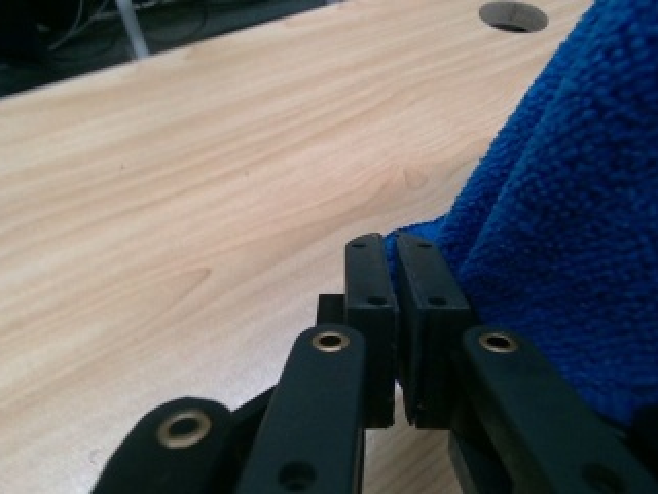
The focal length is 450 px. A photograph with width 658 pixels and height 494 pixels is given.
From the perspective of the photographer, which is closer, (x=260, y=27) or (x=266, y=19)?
(x=260, y=27)

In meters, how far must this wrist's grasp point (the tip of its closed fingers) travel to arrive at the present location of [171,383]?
0.09

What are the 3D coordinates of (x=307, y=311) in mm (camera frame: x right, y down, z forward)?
(-8, 25, 171)

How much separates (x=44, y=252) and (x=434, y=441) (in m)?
0.17

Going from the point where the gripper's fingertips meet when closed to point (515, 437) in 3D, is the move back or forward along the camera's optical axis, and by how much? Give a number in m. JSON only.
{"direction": "back", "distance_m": 0.059}

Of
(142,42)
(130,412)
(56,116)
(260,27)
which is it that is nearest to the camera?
(130,412)

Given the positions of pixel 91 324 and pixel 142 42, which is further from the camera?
pixel 142 42

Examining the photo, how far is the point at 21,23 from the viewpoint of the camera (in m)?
1.11

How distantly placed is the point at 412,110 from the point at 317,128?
5.5 cm

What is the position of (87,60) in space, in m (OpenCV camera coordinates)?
(-0.779, -0.602, 1.449)

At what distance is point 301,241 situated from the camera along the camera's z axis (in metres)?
0.19

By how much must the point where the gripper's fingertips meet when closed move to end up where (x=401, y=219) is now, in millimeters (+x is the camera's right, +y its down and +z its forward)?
(19, -19, 87)

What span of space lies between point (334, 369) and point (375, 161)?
170mm

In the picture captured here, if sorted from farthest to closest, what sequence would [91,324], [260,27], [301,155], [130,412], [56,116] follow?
[260,27] → [56,116] → [301,155] → [91,324] → [130,412]

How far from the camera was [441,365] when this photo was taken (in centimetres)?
7.9

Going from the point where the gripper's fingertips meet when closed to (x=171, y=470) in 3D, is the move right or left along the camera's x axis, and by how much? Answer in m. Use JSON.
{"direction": "left", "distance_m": 0.032}

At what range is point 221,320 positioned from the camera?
169 millimetres

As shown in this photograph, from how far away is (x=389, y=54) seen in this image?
284 mm

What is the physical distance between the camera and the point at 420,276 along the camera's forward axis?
8.8 cm

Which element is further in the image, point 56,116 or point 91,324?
point 56,116

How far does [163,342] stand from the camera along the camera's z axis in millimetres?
164

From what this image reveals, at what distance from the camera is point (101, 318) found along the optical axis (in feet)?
0.56

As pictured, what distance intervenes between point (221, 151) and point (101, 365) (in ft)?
0.38

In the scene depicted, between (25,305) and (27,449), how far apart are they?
2.22 inches

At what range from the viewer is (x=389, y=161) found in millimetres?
222

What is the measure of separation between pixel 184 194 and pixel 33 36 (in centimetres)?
126.1

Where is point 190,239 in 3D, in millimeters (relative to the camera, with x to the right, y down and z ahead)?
(-59, -3, 193)
